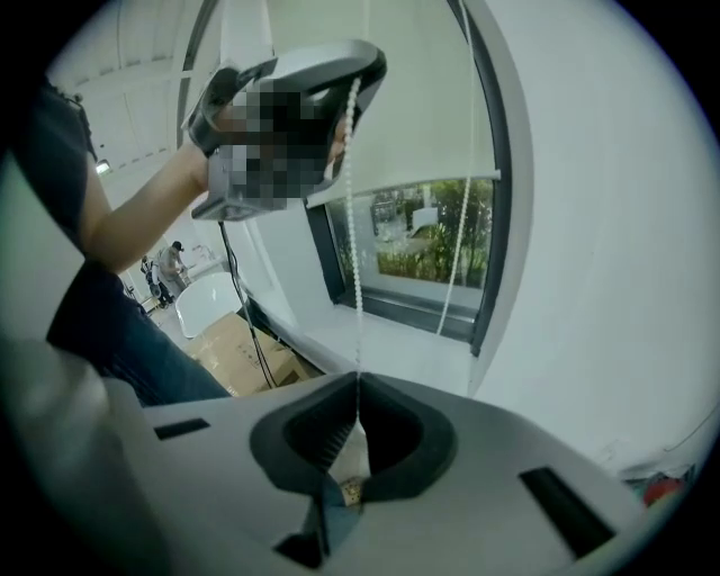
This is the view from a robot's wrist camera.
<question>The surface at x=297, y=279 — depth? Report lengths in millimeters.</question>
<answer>Maybe 755 mm.</answer>
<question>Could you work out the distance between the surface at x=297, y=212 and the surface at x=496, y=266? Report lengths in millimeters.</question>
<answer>Estimated: 766 mm.</answer>
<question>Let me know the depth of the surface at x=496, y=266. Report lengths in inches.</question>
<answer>Estimated at 15.0 in.</answer>
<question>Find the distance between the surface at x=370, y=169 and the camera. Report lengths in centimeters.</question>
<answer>The depth is 48.9 cm.</answer>
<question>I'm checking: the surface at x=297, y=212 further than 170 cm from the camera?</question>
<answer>no</answer>
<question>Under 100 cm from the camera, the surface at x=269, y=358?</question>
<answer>yes</answer>
